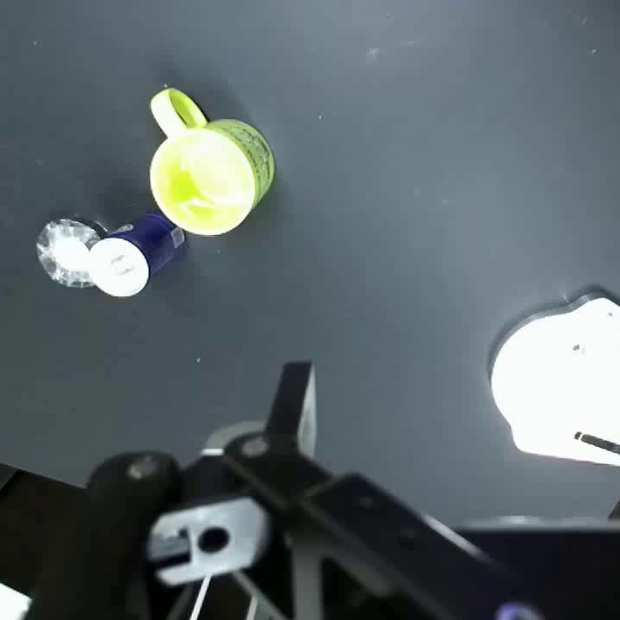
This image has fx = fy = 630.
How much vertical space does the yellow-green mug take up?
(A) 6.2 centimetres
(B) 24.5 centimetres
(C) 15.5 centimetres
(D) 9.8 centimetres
D
